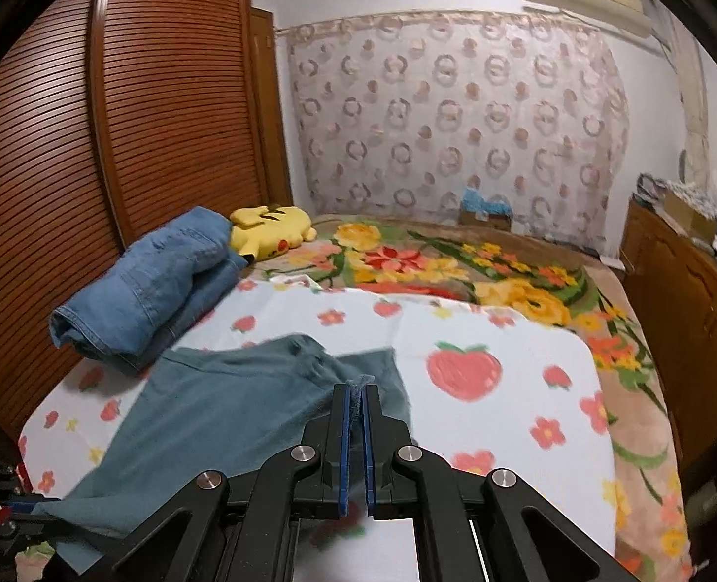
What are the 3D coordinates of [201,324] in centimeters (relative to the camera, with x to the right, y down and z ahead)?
(-21.4, 4.3, 39.0)

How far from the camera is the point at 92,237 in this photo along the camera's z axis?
2.097 feet

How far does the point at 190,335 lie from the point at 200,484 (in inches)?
14.23

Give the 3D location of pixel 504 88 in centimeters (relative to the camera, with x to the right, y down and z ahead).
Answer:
(87.3, -123.9, 144.1)

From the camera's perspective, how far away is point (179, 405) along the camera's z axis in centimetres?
27.0

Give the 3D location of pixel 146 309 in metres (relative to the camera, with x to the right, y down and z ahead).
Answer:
(-0.244, 0.017, 0.301)

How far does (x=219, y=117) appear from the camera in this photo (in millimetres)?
994

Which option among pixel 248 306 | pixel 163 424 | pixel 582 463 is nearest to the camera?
pixel 582 463

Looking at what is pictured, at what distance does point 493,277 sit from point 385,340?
2.811 ft

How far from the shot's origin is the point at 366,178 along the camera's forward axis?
2125mm

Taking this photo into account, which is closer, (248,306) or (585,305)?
(248,306)

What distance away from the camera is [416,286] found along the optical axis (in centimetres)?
103.3

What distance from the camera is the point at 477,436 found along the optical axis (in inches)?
8.56

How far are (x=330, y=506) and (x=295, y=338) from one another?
281 millimetres

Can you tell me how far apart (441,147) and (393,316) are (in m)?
1.80

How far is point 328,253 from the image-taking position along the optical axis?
48.09 inches

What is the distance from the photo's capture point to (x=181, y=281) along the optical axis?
0.35 meters

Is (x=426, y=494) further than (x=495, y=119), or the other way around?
(x=495, y=119)

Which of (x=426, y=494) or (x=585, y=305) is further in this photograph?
(x=585, y=305)

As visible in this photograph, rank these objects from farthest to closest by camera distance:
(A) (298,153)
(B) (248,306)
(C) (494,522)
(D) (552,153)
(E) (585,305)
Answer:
(A) (298,153) → (D) (552,153) → (E) (585,305) → (B) (248,306) → (C) (494,522)

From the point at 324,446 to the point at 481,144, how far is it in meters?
2.02

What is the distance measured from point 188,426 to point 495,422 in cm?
28.0

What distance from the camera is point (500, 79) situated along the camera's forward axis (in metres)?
1.42
